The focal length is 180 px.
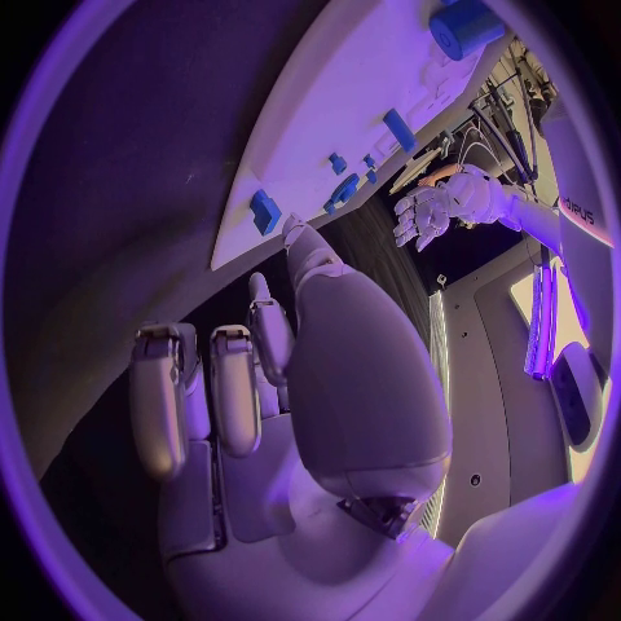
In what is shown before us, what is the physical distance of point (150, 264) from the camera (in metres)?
0.100

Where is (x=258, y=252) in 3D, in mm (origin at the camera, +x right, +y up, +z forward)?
(-75, 75, 271)

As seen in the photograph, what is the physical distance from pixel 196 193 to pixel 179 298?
128mm

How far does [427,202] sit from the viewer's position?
1.021 feet

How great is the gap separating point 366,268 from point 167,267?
1.194m

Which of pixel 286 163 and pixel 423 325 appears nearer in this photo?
pixel 286 163

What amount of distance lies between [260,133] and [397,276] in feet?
6.094

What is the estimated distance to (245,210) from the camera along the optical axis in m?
0.138

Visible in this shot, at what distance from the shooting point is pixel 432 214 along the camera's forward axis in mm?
307

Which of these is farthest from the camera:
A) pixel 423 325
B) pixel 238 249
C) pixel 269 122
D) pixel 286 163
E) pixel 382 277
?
pixel 423 325

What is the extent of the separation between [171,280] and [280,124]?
0.472ft

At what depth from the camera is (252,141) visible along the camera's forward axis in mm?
83

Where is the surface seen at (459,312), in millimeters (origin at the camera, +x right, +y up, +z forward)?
(2309, -15, 1988)

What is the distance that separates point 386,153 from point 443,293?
3336mm

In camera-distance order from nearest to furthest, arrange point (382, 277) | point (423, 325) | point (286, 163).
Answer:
point (286, 163) < point (382, 277) < point (423, 325)

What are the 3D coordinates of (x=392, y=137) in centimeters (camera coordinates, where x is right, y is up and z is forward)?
(13.6, 21.4, 19.8)

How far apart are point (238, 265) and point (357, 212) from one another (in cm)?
141.6

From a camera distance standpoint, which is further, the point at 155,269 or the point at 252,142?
the point at 155,269

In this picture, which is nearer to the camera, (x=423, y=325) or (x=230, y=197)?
(x=230, y=197)

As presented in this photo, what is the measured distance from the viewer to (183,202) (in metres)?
0.086

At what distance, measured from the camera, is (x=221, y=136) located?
70 millimetres

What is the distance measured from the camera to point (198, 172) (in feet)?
0.258

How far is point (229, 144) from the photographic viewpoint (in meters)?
0.078
